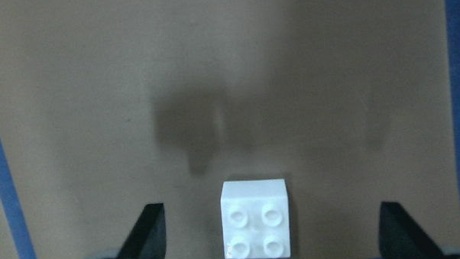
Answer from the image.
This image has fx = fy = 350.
### How far do I shift left or right to line up with the block seen at [255, 218] in meters?
left 0.008 m

### fingertips to the block seen at [255, 218], forward component along the approach axis only in meters?
0.012 m

### Teleop question: on the wrist feed, do I drive up or down to aim at the block seen at [255, 218]?
[1] up
[2] down
[2] down

